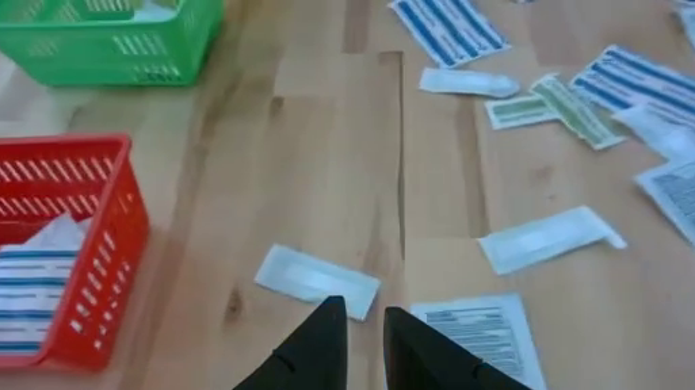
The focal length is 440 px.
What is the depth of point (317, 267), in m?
0.224
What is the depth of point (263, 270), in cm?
22.6
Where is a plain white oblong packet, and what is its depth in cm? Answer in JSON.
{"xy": [440, 80], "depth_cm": 28.6}
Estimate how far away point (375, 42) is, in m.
0.314
